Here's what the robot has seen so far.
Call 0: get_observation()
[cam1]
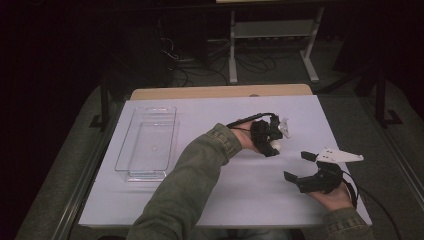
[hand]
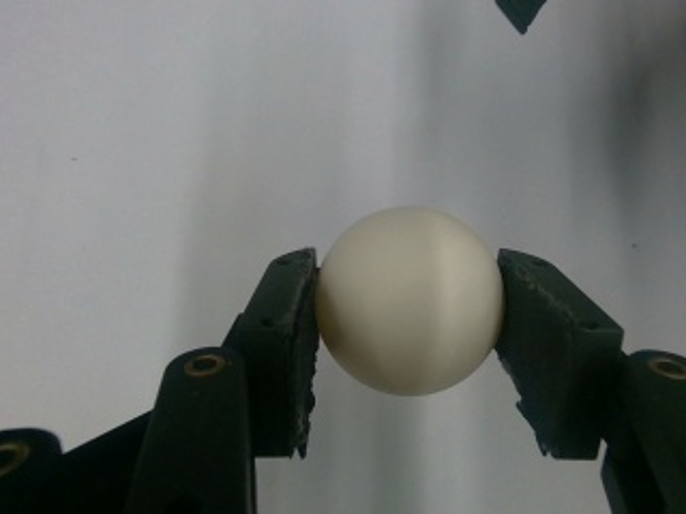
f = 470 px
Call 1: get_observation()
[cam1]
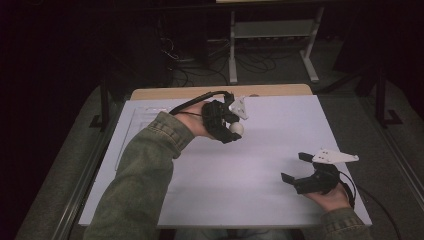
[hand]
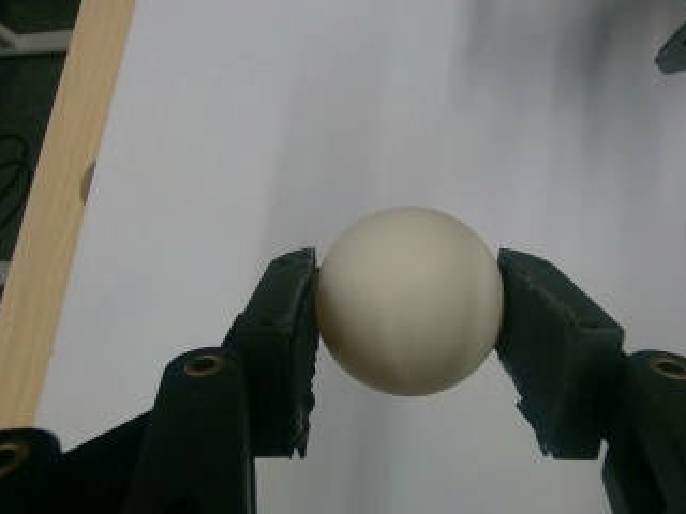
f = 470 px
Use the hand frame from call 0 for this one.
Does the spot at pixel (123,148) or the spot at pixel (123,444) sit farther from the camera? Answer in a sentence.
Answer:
The spot at pixel (123,148) is further.
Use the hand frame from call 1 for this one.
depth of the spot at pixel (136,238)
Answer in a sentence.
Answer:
The camera is 38.7 centimetres from the spot at pixel (136,238).
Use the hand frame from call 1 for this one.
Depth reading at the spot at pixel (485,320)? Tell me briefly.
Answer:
Looks like 7.9 centimetres.
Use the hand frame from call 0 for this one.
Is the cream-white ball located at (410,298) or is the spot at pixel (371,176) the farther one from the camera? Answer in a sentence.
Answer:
The spot at pixel (371,176) is the farther one.
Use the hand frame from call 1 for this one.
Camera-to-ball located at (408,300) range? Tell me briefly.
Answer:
Depth: 7.7 centimetres.
